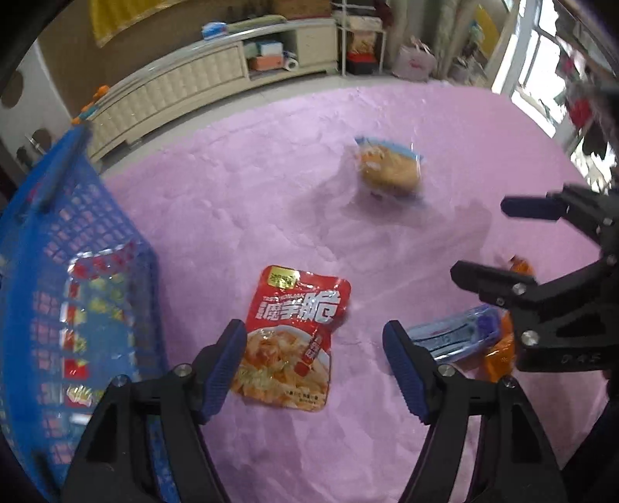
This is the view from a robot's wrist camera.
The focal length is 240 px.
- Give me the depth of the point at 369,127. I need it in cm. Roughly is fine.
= 23
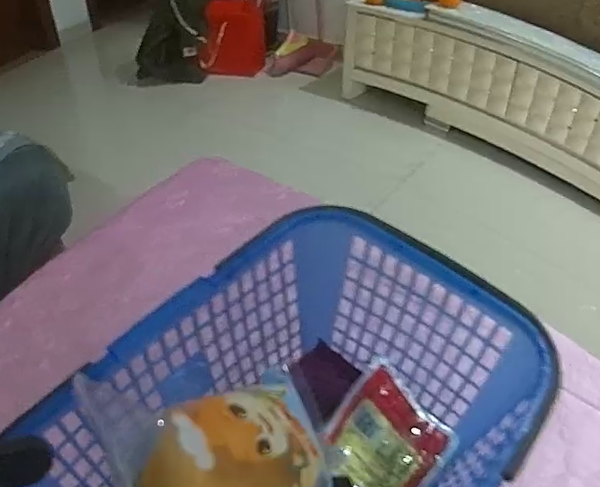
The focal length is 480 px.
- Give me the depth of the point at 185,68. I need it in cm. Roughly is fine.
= 178
